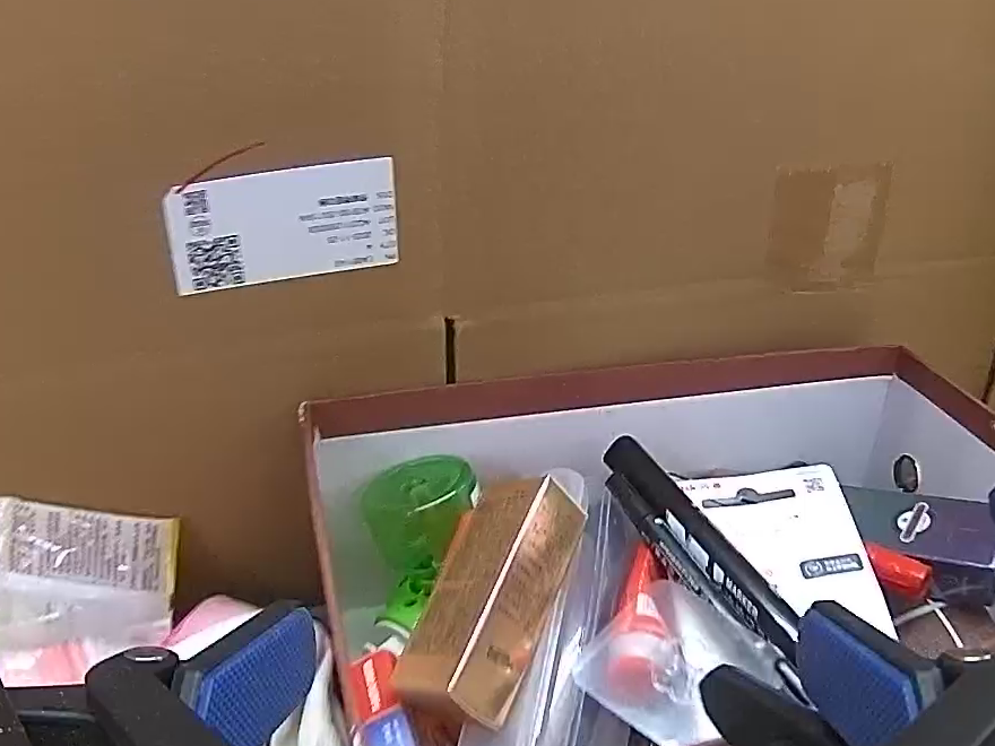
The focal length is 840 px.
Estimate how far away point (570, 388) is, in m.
0.35
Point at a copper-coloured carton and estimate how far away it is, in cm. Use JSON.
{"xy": [493, 601], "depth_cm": 24.3}
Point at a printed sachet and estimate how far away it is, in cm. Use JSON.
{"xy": [80, 556], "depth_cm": 29.4}
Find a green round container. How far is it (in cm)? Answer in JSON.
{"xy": [416, 500], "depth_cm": 30.8}
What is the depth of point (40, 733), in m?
0.08
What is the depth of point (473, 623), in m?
0.24
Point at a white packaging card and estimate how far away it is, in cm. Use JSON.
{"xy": [793, 534], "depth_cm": 30.3}
